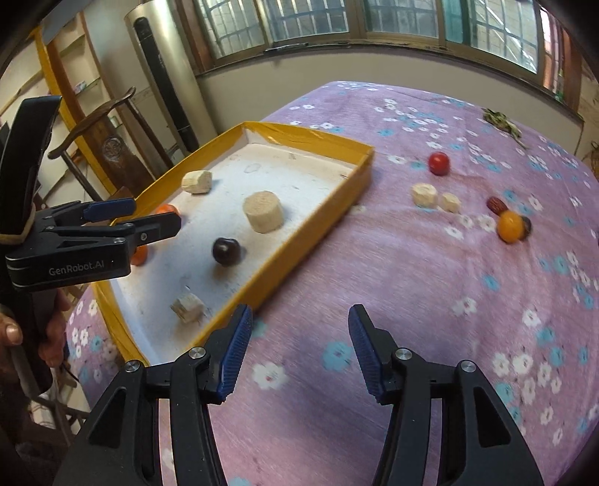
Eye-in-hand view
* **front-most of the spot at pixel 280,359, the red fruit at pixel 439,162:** the spot at pixel 280,359
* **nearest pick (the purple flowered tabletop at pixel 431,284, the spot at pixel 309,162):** the purple flowered tabletop at pixel 431,284
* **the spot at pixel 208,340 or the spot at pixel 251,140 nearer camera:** the spot at pixel 208,340
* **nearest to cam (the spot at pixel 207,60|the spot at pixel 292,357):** the spot at pixel 292,357
